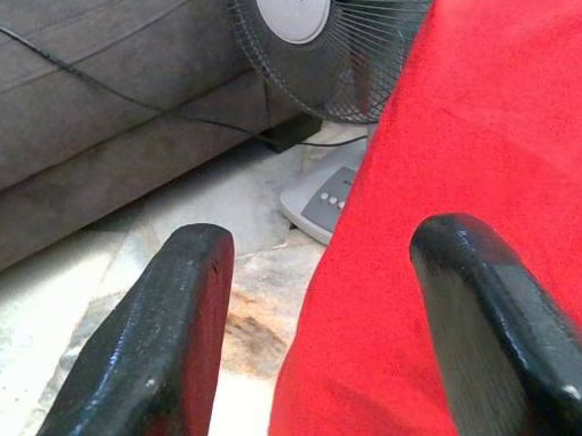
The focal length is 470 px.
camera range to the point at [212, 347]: 3 in.
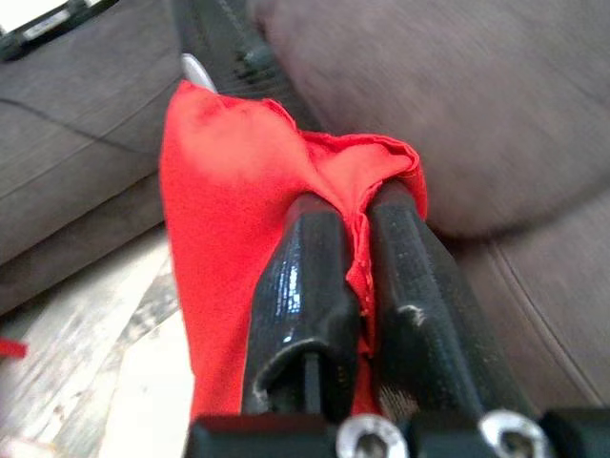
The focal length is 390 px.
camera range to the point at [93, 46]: 27 in.
